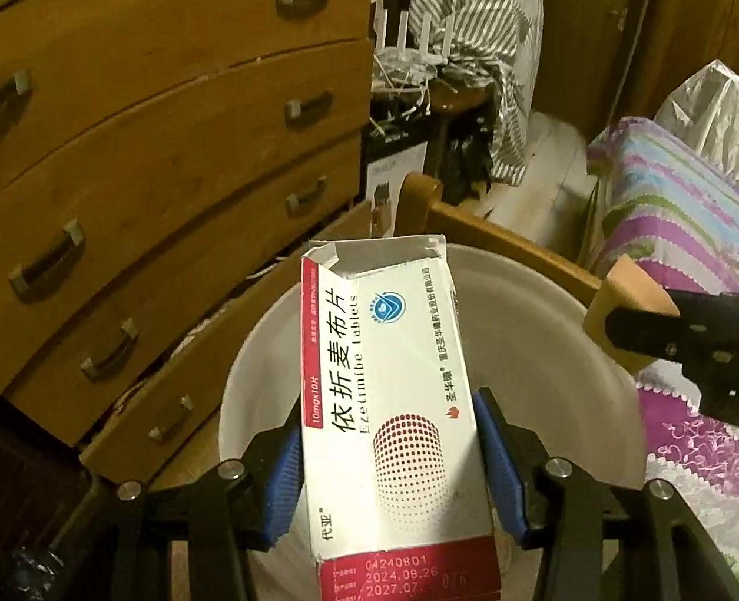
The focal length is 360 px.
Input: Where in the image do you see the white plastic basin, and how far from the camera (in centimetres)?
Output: (557, 336), 22.7 cm
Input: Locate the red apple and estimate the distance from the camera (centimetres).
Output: I can't find the red apple in this picture.
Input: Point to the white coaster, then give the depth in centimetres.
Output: I'd need a view that shows the white coaster, and this one doesn't.
